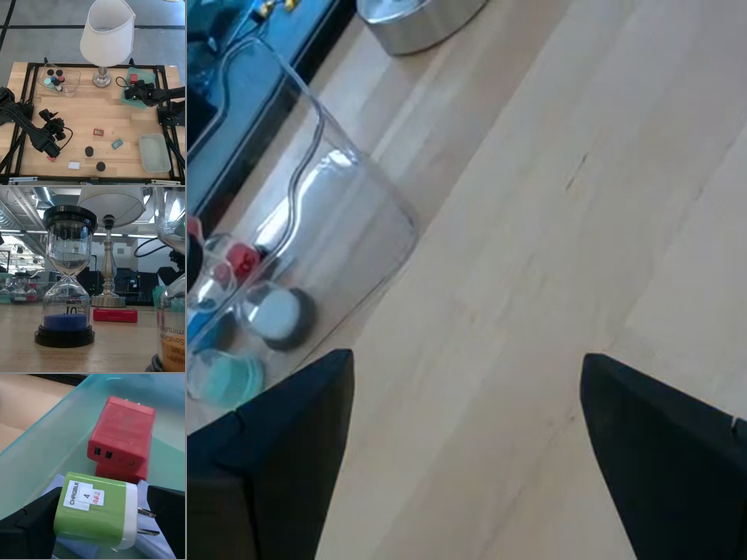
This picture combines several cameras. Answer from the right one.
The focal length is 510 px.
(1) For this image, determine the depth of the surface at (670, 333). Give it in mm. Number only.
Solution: 232
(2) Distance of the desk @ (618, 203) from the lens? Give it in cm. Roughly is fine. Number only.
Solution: 27
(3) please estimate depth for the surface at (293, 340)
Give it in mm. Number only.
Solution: 343
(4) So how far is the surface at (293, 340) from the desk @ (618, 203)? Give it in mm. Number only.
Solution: 228
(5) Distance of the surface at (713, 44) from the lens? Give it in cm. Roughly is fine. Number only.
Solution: 28
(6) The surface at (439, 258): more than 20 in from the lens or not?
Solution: no
